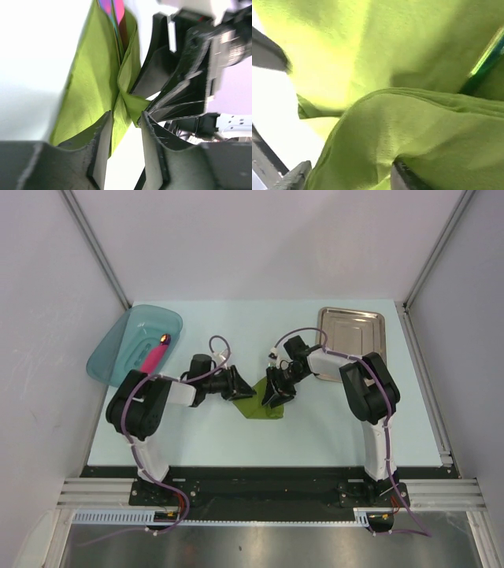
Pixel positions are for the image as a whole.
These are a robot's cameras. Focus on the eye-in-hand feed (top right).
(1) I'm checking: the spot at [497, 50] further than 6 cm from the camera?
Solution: yep
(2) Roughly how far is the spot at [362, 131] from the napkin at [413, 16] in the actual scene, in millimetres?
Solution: 47 mm
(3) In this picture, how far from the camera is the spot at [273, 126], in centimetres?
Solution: 31 cm
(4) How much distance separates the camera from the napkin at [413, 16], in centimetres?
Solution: 11 cm
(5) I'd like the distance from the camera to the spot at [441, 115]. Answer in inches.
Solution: 4 in
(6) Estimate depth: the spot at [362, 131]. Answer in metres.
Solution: 0.12 m
